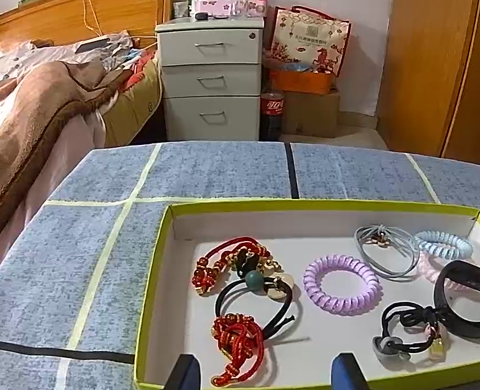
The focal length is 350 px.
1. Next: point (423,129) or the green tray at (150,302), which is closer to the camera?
The green tray at (150,302).
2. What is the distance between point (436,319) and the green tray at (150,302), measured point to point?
17.6 centimeters.
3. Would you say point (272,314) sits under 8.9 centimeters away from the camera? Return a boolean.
False
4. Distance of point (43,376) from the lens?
17.0 centimeters.
